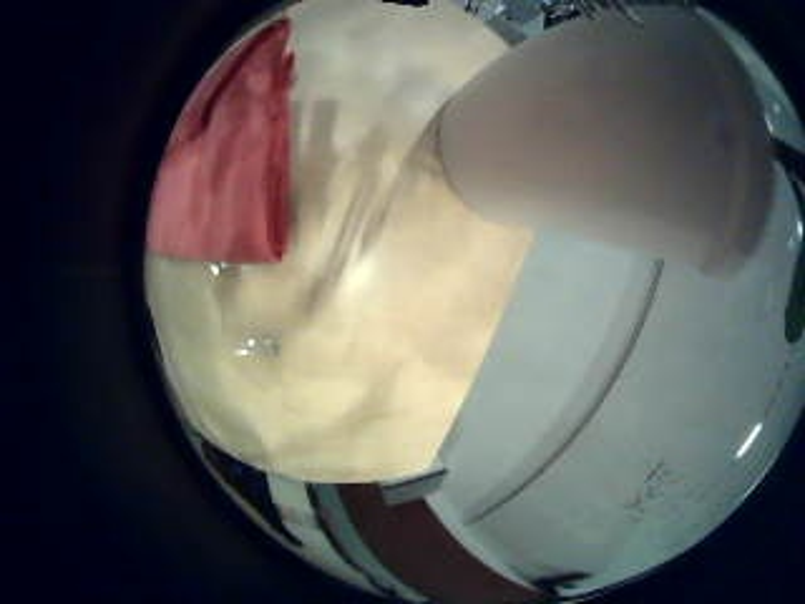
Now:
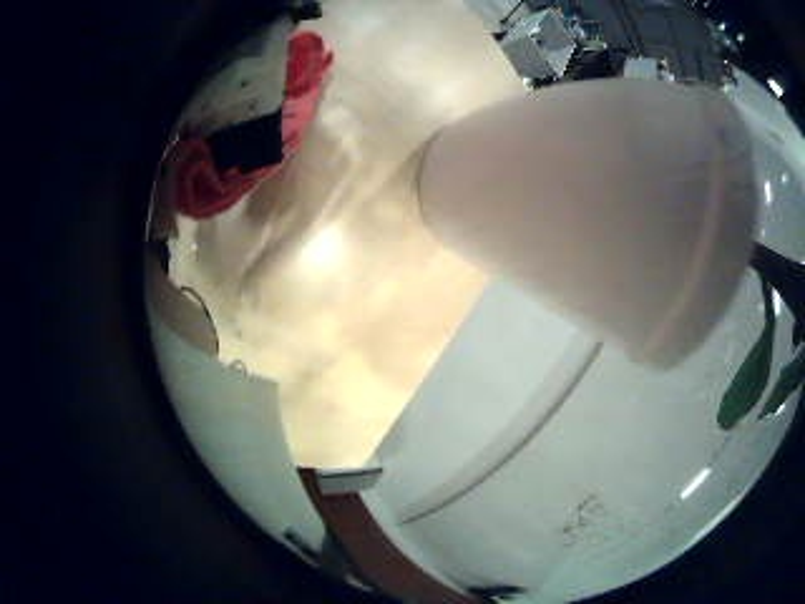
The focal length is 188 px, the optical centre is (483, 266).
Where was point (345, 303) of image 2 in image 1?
[392, 293]
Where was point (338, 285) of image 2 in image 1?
[381, 276]
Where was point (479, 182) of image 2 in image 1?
[507, 122]
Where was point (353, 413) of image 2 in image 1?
[417, 413]
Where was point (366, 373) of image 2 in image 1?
[424, 366]
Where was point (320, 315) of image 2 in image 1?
[368, 312]
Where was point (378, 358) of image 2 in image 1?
[435, 347]
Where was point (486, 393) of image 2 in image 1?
[544, 372]
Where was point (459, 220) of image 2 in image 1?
[493, 170]
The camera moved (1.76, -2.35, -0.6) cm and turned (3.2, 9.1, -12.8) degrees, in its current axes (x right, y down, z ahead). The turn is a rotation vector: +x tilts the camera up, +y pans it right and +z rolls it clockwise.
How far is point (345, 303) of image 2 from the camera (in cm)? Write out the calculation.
In image 1: (392, 293)
Lens distortion: too large to triangulate
Estimated depth: about 15.6 cm
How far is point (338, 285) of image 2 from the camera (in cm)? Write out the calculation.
In image 1: (381, 276)
Lens distortion: too large to triangulate
Estimated depth: about 14.7 cm
